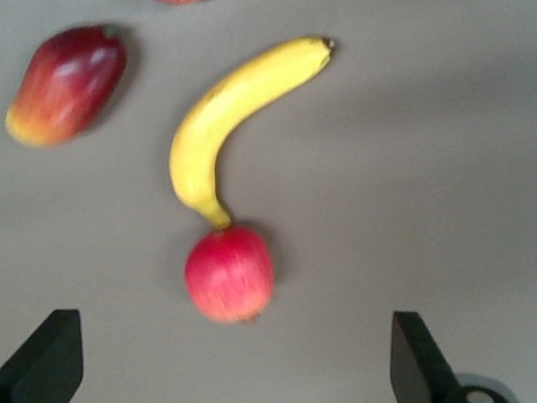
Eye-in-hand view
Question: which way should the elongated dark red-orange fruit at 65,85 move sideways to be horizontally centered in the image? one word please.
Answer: Right.

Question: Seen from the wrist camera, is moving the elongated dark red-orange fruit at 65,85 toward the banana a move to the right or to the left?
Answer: Right.

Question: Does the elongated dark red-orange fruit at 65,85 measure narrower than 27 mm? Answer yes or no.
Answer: No.

